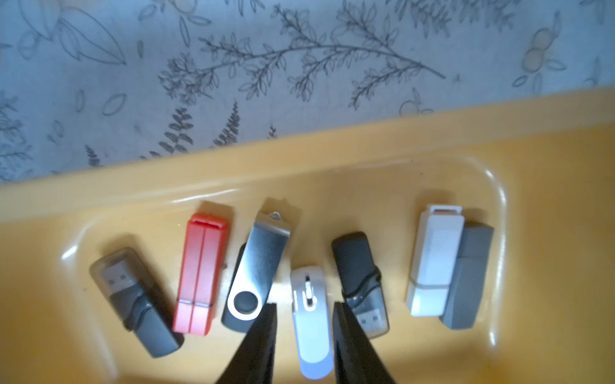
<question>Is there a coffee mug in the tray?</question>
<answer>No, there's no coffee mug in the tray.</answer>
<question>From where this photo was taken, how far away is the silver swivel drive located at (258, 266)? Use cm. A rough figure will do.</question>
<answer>10 centimetres</answer>
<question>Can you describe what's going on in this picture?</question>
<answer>Several small USB-style drives lie spread out in a yellow tray, with dark gripper fingers reaching in from the bottom edge. Behind the tray is a pale surface printed with leaves and branches.</answer>
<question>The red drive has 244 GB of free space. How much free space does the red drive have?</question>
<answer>The red drive has 244 GB of free space.</answer>
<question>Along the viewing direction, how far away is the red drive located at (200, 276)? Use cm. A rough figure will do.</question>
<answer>10 centimetres</answer>
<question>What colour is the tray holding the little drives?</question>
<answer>Yellow, slightly orange</answer>
